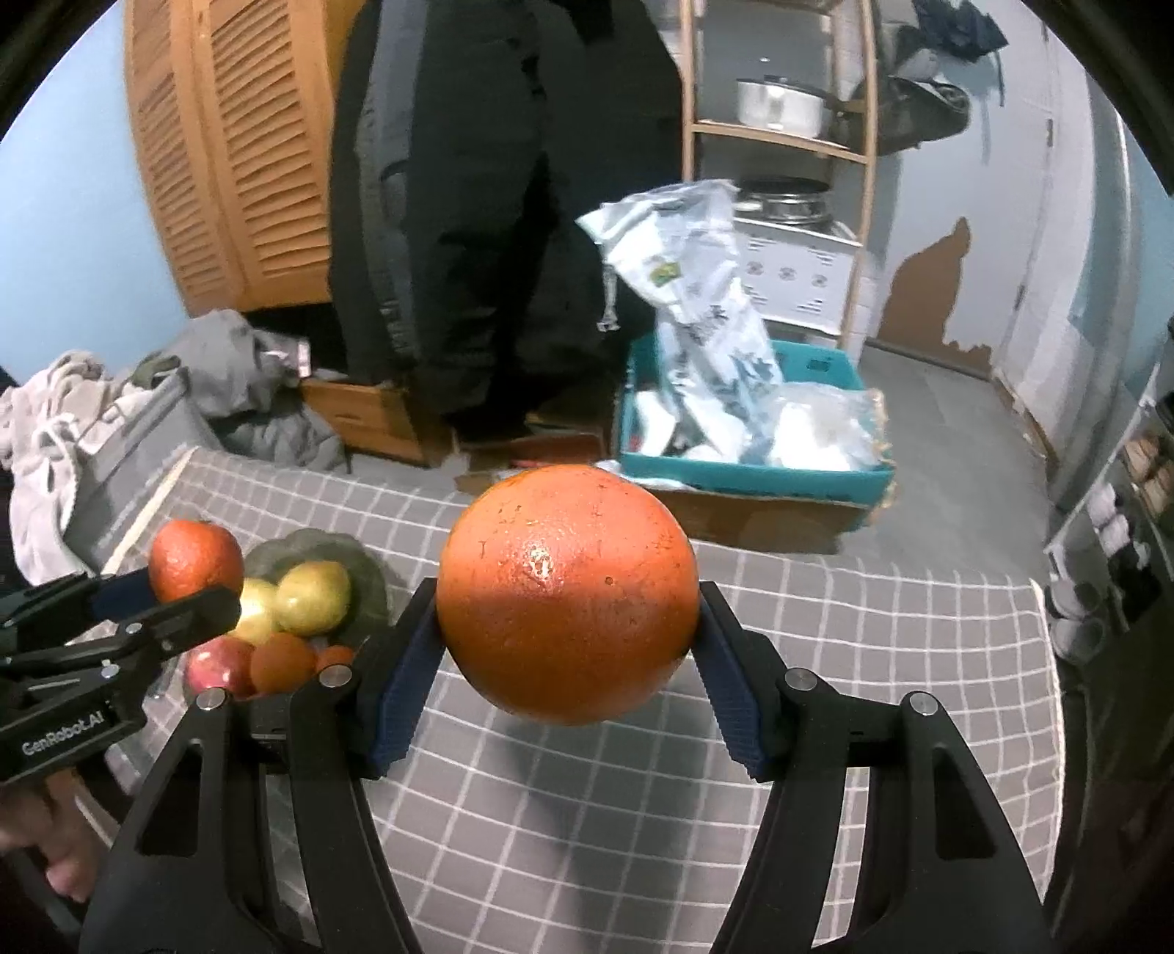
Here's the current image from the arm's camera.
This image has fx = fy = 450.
> In a list sorted by decreasing x-coordinate, would an object exactly at the image centre come after or before the teal crate near (805, 362)?
after
> Of the dark red apple and the big orange near (569, 597), how many sit further right in the photo than the big orange near (569, 597): none or one?
none
> Should a gripper that must stay clear of the big orange near (569, 597) avoid moving left from the dark red apple, as seen by the camera?
no
